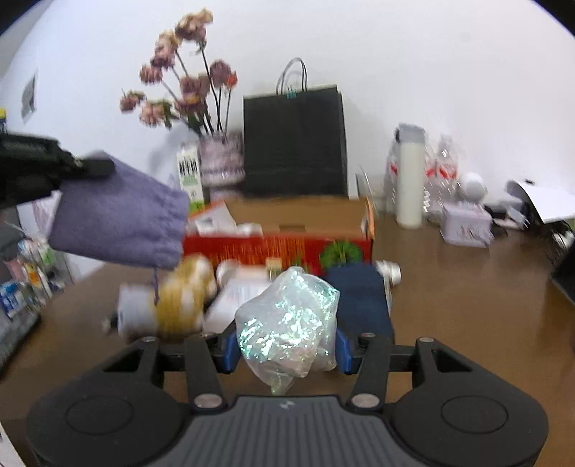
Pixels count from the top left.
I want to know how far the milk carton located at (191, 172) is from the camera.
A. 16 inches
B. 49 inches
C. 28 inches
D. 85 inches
C. 28 inches
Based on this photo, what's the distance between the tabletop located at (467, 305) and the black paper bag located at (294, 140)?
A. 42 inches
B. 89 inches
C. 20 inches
C. 20 inches
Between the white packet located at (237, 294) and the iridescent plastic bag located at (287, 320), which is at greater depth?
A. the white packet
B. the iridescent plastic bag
A. the white packet
